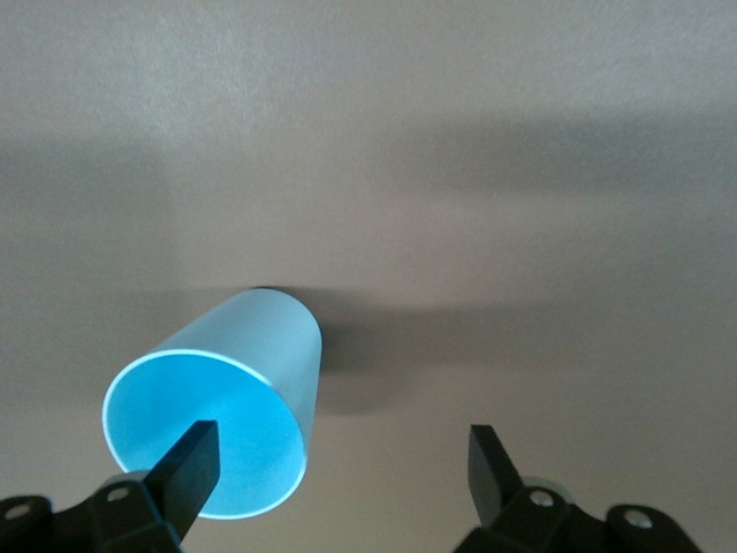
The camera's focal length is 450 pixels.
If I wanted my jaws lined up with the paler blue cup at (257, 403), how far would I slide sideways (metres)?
left 0.050 metres
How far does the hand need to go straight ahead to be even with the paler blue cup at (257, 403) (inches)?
2.7 inches
